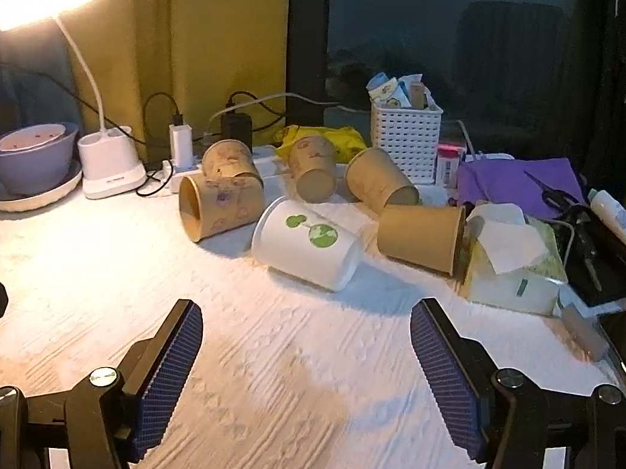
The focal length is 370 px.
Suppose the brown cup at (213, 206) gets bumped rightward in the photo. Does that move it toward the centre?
Yes.

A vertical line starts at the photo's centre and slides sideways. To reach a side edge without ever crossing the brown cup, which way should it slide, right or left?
Right.

